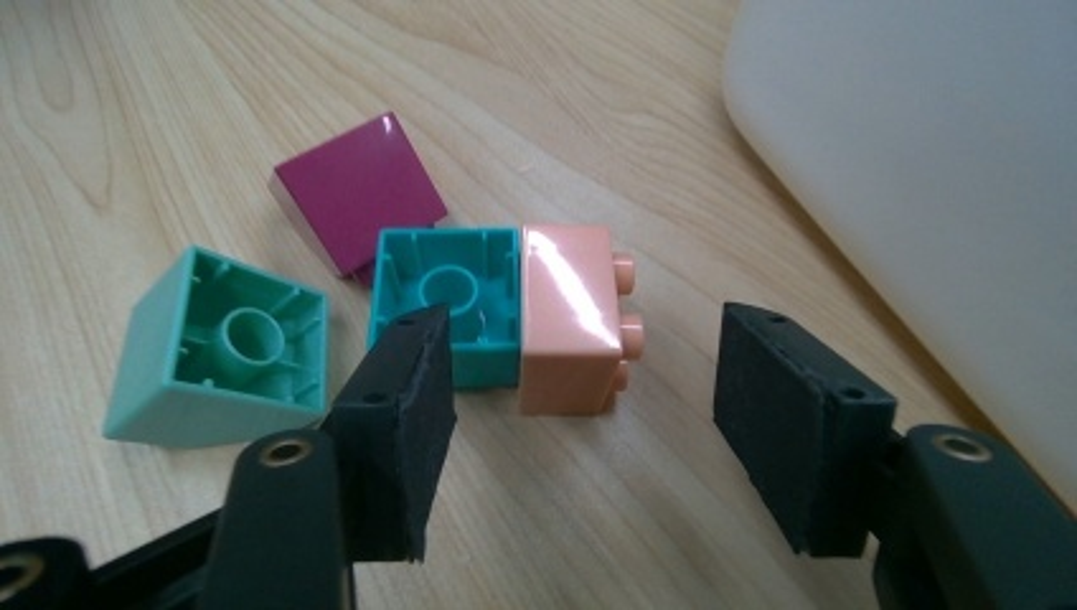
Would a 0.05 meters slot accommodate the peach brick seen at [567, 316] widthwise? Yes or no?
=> yes
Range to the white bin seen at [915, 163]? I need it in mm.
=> ~117 millimeters
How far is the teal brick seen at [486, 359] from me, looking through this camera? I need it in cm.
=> ~11.4 centimeters
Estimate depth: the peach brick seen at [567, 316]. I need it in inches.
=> ~4.2 inches
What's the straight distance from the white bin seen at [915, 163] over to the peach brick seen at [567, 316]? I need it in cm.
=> ~8.2 centimeters
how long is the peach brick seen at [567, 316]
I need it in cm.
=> ~4.2 centimeters
